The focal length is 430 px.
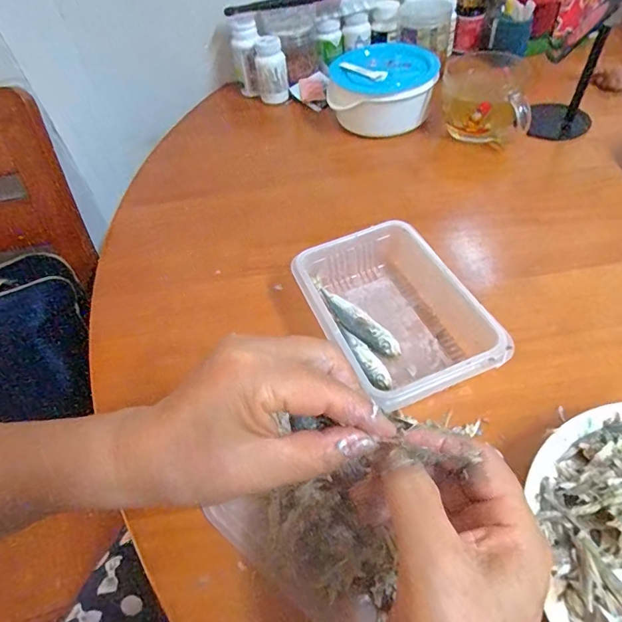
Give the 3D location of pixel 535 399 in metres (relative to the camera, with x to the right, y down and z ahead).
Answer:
(0.187, 0.073, 0.360)

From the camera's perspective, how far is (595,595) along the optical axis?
9.75 inches

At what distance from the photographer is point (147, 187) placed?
0.62 meters

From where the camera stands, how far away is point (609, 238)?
0.47 m

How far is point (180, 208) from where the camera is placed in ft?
1.91

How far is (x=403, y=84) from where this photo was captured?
615 millimetres

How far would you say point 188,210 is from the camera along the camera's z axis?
0.58m

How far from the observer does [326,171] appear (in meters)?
0.59

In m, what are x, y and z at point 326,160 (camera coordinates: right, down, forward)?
(0.022, -0.211, 0.609)

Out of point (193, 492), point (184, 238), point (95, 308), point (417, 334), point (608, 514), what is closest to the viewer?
point (193, 492)

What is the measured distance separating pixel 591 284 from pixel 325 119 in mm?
476

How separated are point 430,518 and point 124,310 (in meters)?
0.39

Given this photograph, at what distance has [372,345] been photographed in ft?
1.29

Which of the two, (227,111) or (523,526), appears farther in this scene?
(227,111)

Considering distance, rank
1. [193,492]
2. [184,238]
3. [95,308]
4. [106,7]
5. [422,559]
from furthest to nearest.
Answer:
1. [106,7]
2. [184,238]
3. [95,308]
4. [193,492]
5. [422,559]

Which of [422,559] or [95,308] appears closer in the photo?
[422,559]

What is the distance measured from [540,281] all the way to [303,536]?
1.099 ft

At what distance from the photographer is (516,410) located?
355mm

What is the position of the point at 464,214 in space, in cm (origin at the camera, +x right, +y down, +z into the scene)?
(18.3, -11.5, 51.7)

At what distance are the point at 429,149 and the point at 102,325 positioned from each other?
0.48 m

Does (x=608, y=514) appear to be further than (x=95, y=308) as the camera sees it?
No

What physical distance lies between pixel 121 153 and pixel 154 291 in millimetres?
695

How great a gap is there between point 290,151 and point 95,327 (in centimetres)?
37.4
